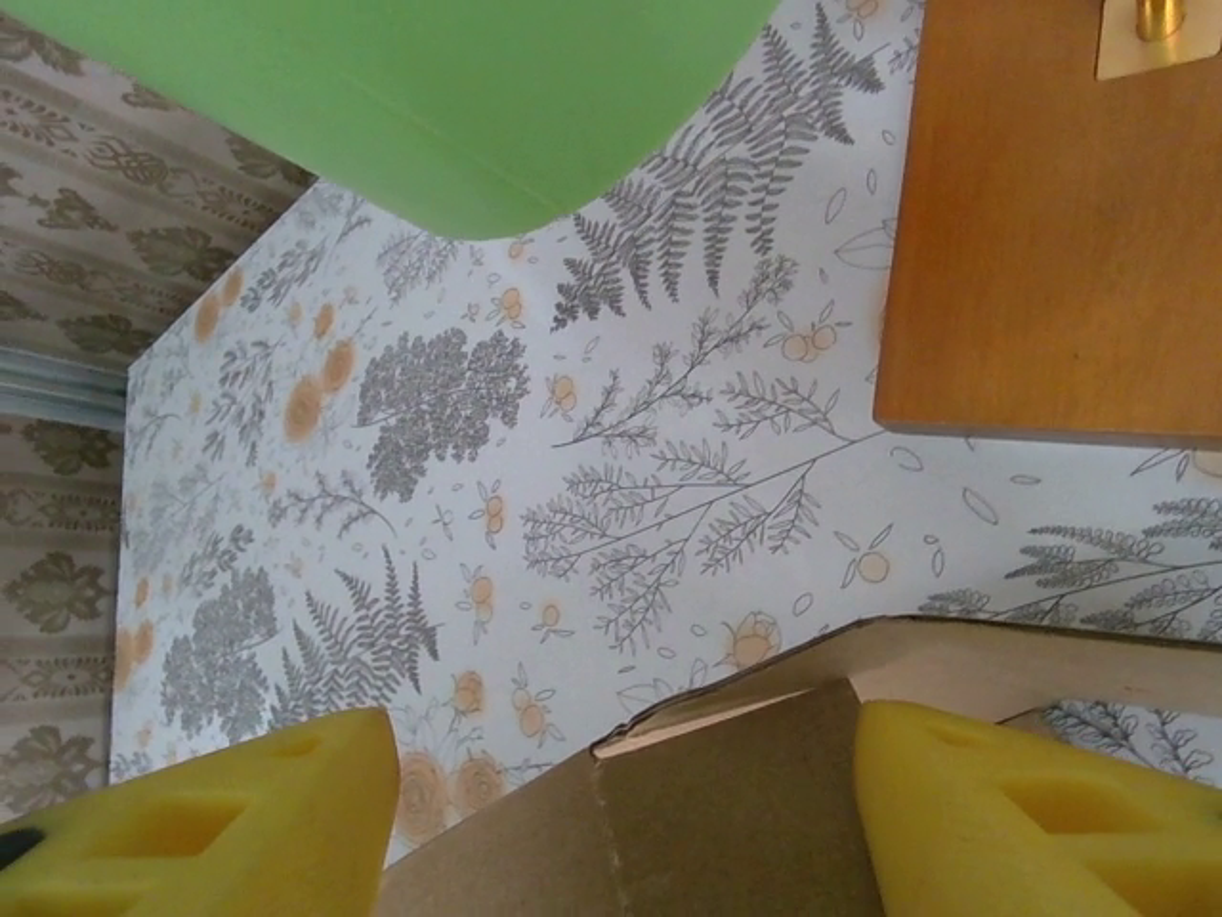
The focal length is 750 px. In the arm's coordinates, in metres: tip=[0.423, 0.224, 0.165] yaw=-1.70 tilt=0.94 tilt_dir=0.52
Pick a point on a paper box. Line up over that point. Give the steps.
Paper box: at (726, 822)
Where the gripper would land: (735, 725)
Gap right in the picture ≈ 0.002 m
Gap up in the picture ≈ -0.013 m
Picture right, in the arm's axes = (cos(yaw), sin(yaw)) = (cos(-1.70), sin(-1.70)) = (-0.129, -0.992)
Picture up, in the arm's axes = (-sin(yaw), cos(yaw)) = (0.992, -0.129)
Move = gap right × picture right + gap up × picture up = 0.002 × (-0.129, -0.992) + (-0.013) × (0.992, -0.129) = (-0.013, 0.000) m
New position = tip + move = (0.423, 0.224) + (-0.013, 0.000) = (0.410, 0.224) m
Length of the move = √((-0.013)² + 0.000²) = 0.013 m
Lined up to begin with (within 0.02 m)? 0.013 < 0.02, so yes
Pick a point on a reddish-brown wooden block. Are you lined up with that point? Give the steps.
Reddish-brown wooden block: at (1032, 211)
Where the gripper would land: (735, 725)
Gap right in the picture ≈ 0.039 m
Gap up in the picture ≈ 0.122 m
Picture right, in the arm's axes = (cos(yaw), sin(yaw)) = (cos(-1.70), sin(-1.70)) = (-0.129, -0.992)
Picture up, in the arm's axes = (-sin(yaw), cos(yaw)) = (0.992, -0.129)
Move = gap right × picture right + gap up × picture up = 0.039 × (-0.129, -0.992) + 0.122 × (0.992, -0.129) = (0.116, -0.054) m
New position = tip + move = (0.423, 0.224) + (0.116, -0.054) = (0.539, 0.170) m
Length of the move = √(0.116² + (-0.054)²) = 0.128 m
Lined up (within 0.02 m)? 0.128 ≥ 0.02, so no
